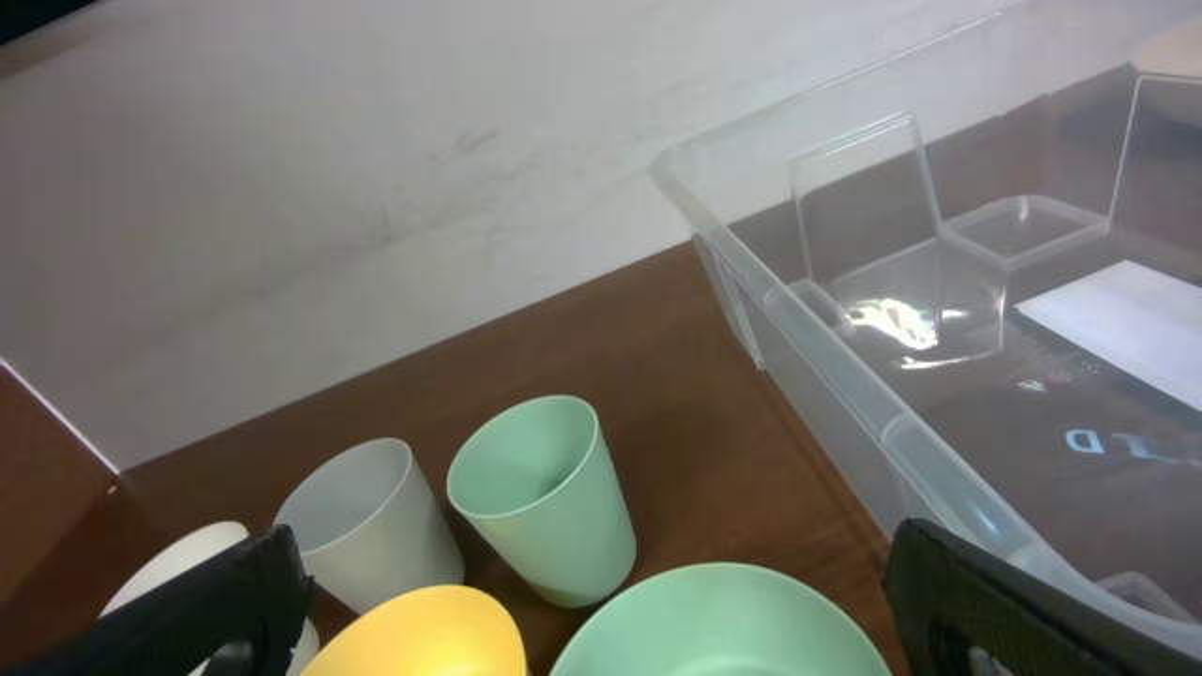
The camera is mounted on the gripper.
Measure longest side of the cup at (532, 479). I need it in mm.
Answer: I'd guess 102 millimeters.
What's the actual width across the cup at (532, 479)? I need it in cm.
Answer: Just about 6.6 centimeters.
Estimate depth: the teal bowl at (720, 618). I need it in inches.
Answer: It's roughly 9.5 inches from the lens.
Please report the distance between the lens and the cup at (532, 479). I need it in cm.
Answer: The depth is 32.8 centimeters.
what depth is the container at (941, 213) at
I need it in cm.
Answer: It's about 44.8 centimeters away.
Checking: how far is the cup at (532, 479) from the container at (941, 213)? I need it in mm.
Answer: Estimated: 356 millimeters.
